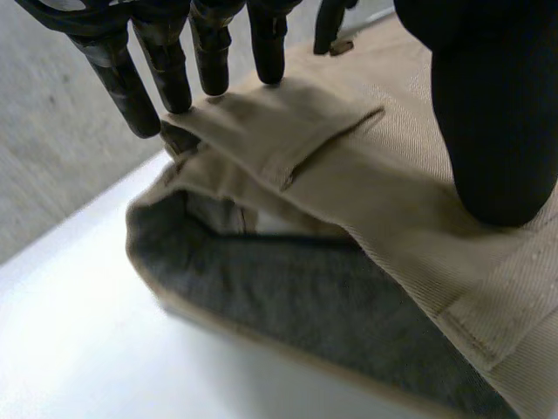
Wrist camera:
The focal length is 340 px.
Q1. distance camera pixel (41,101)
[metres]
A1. 0.498 m

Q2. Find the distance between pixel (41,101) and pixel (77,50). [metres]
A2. 0.097 m

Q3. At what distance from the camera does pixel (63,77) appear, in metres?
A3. 0.512 m

